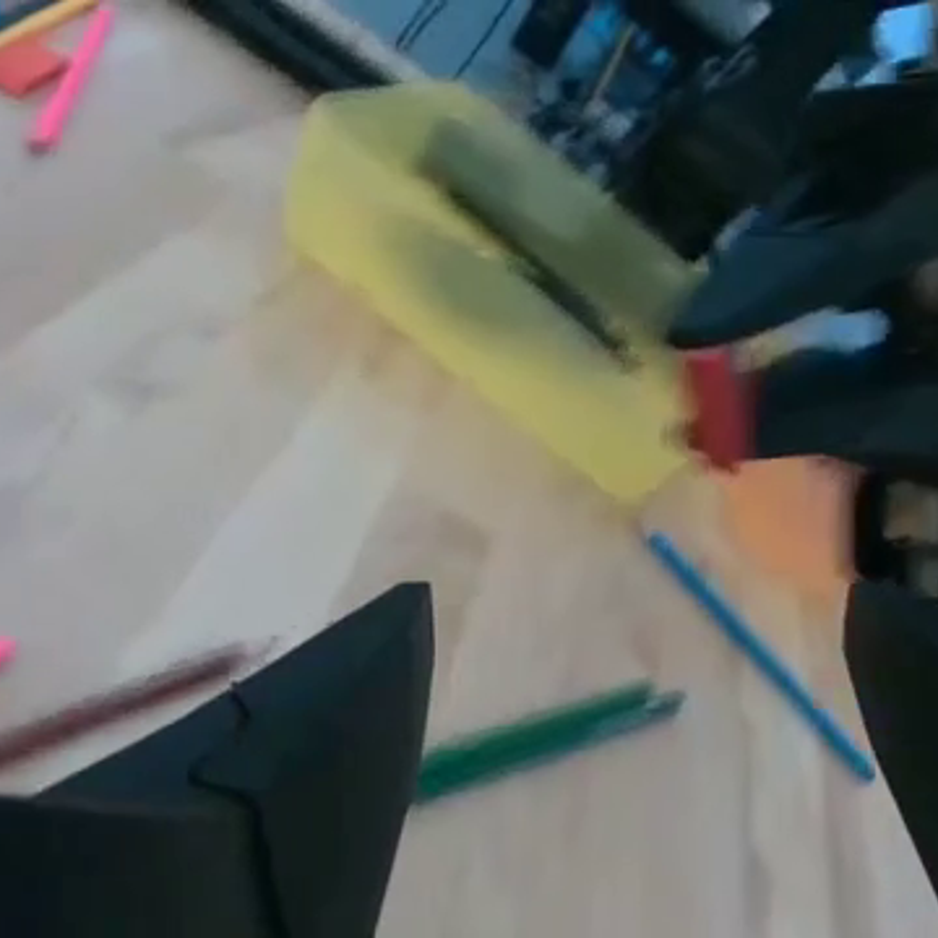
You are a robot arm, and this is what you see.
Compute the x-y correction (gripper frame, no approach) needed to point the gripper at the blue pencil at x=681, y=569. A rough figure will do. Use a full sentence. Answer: The sideways and vertical offset from the gripper's axis to the blue pencil at x=681, y=569 is 5 cm right and 14 cm down.
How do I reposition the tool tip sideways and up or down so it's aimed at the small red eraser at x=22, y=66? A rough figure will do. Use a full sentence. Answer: Centering the claw on the small red eraser at x=22, y=66 means moving it 27 cm left and 10 cm up.
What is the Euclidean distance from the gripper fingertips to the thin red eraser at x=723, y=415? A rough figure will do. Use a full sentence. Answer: The separation between the fingertips and the thin red eraser at x=723, y=415 measures 5 cm.
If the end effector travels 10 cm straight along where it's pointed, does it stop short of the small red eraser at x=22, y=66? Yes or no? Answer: Yes
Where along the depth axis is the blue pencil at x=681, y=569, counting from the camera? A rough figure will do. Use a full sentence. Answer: The distance between the lens and the blue pencil at x=681, y=569 is 43 cm.
